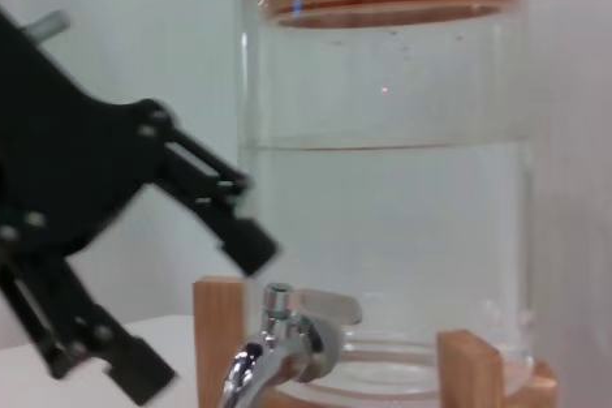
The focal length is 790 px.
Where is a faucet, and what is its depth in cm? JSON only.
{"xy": [297, 346], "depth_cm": 35.6}
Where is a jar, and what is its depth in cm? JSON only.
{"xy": [384, 133], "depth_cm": 35.4}
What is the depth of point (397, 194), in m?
0.356
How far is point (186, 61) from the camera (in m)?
0.821
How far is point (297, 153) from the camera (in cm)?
37.1
